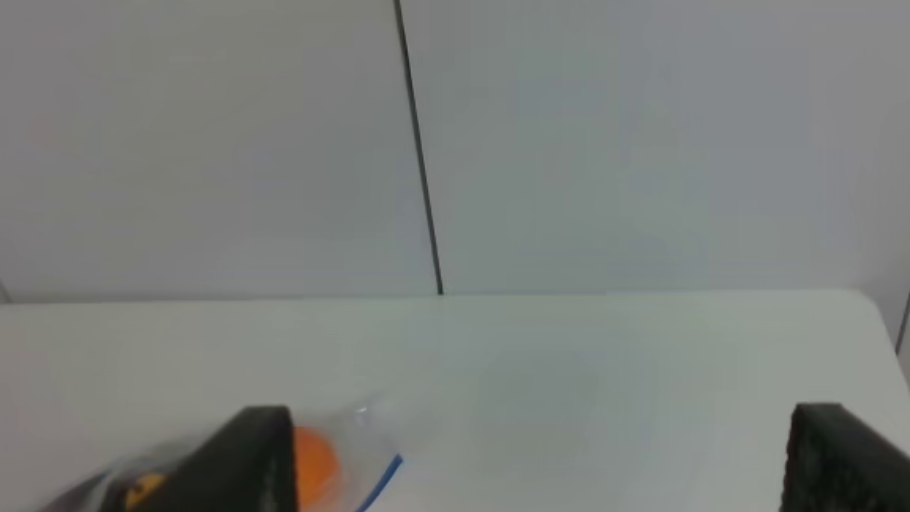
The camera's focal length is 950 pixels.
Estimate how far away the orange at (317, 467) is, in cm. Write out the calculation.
True size ≈ 4.6 cm
Edge pixels: (315, 431), (319, 497)
Apparent size = √((319 - 315)² + (497 - 431)²) = 66 px
Depth = focal length × true size / apparent size = 950 × 4.6 / 66 = 66.2 cm
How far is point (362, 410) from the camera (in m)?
0.682
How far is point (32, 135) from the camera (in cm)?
71.4
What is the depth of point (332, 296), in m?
0.792
